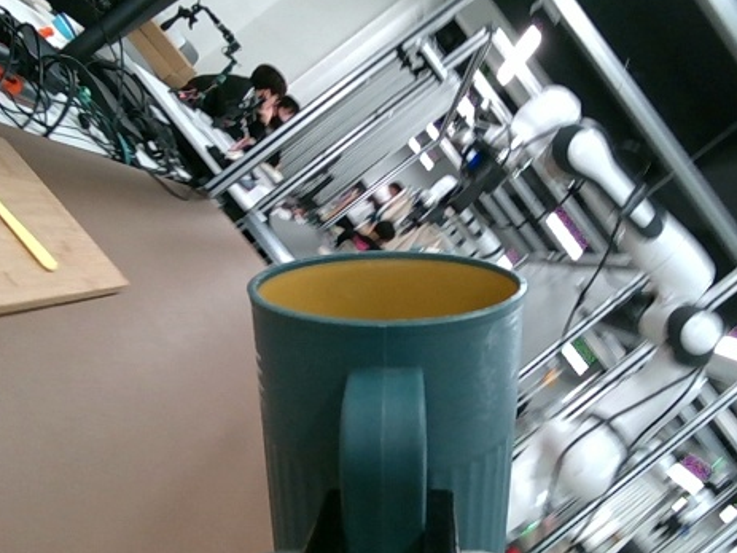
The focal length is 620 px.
Prompt: Is it the case that the point at (x=295, y=461) is closer to the camera than the point at (x=3, y=120)? (Y/N)
Response: Y.

Prompt: please estimate depth for the point at (x=484, y=262)
Response: ~20.5 centimeters.

Prompt: Distance from camera to the point at (x=228, y=335) minus distance to the point at (x=109, y=402): what is it?
Response: ~47.2 centimeters.

Prompt: Find the depth of the point at (x=436, y=402).
Response: ~14.4 centimeters.

